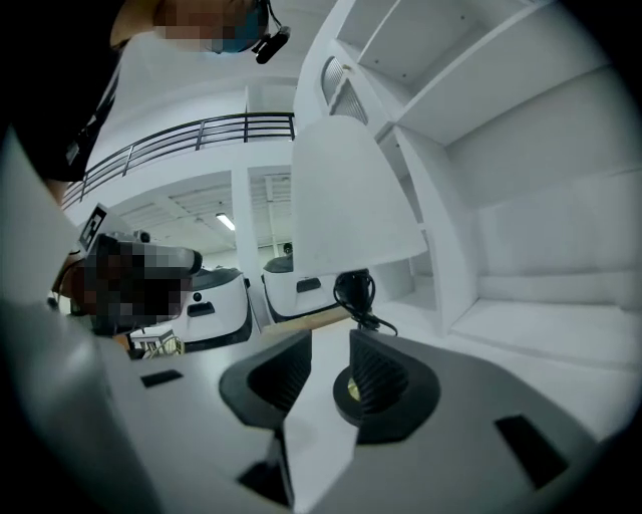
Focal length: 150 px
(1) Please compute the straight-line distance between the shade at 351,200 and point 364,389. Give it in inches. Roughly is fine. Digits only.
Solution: 6
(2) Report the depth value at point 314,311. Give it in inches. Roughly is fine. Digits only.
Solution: 38
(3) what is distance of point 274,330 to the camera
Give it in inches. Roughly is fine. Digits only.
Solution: 28
